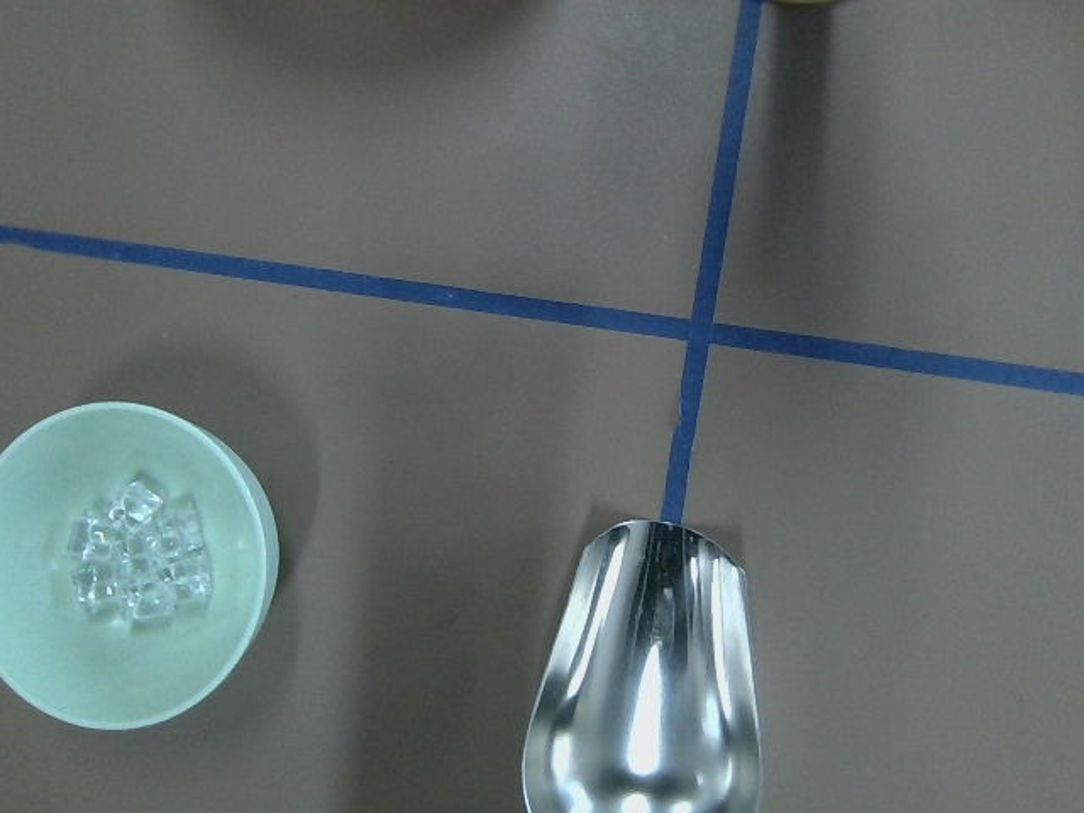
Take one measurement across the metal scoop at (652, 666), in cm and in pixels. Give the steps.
Real size: about 8.9 cm
Endpoints: (547, 666), (751, 666)
Size in pixels = 751 - 547 = 204 px
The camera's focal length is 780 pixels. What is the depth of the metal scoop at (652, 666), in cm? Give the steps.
Depth = focal length * real size / size in pixels = 780 * 8.9 / 204 = 34.0 cm
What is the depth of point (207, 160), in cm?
38.7
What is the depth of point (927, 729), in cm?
35.1
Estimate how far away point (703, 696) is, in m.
0.335
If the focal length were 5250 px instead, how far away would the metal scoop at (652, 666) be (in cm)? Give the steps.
Depth = focal length * real size / size in pixels = 5250 * 8.9 / 204 = 229.0 cm
